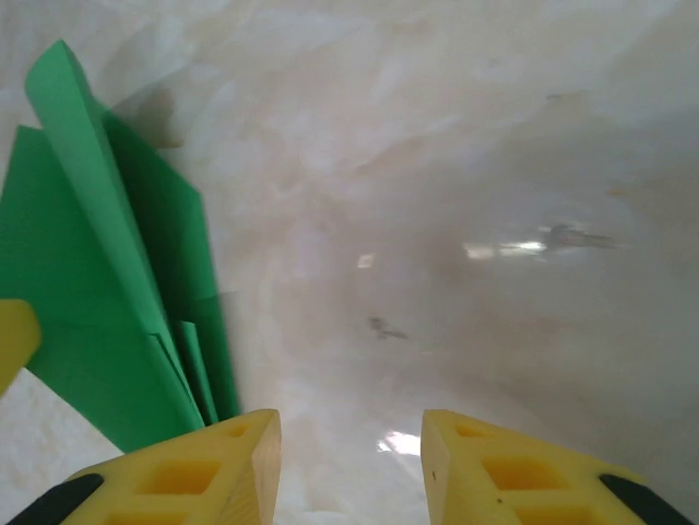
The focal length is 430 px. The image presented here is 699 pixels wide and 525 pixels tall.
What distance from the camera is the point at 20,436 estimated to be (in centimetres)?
26.3

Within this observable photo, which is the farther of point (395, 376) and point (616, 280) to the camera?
point (395, 376)

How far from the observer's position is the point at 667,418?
87 mm

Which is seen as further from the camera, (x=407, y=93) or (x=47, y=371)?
(x=47, y=371)

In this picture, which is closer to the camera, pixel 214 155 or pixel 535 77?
pixel 535 77

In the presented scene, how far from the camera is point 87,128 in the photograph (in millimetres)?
145

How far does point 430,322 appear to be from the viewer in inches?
4.50

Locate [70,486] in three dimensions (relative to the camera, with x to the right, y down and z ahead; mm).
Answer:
(-40, 31, 61)

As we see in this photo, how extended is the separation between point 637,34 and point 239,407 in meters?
0.155

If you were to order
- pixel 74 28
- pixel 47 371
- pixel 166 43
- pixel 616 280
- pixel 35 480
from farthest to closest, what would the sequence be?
pixel 35 480 > pixel 74 28 > pixel 166 43 > pixel 47 371 > pixel 616 280

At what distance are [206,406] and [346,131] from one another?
0.109m

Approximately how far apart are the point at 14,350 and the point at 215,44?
0.117 metres

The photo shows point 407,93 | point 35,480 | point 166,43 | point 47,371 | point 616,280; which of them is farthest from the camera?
point 35,480

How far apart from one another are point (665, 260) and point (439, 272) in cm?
4.8

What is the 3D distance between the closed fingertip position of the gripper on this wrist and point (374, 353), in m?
0.033

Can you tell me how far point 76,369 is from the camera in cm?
14.7

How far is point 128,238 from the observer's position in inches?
5.90

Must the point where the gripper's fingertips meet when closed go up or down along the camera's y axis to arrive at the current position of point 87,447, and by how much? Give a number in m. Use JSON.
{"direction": "down", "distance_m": 0.057}

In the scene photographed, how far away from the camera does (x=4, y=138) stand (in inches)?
9.79

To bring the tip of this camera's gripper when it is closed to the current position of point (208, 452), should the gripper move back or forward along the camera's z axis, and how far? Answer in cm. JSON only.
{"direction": "back", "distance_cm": 2.3}

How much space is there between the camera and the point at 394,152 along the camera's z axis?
0.385ft

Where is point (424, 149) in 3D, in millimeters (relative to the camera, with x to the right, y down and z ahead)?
(20, -31, 113)

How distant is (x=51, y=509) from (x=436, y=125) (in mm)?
107

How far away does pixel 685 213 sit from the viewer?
0.276 ft

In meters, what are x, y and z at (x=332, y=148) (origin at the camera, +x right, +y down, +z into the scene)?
(-0.005, -0.035, 0.128)

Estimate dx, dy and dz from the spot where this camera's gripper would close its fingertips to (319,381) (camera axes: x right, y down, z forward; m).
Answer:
(-0.010, 0.001, 0.042)
